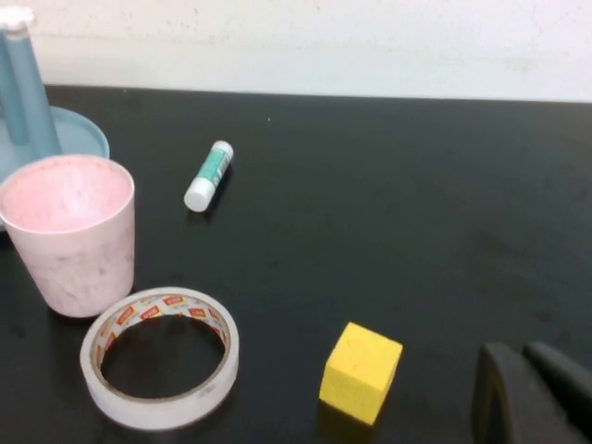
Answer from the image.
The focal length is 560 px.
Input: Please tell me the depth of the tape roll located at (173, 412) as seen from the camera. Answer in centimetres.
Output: 31.1 centimetres.
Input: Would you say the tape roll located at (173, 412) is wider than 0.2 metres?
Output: No
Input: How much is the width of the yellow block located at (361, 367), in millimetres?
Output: 35 millimetres wide.
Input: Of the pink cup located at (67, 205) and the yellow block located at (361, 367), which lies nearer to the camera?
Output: The yellow block is nearer.
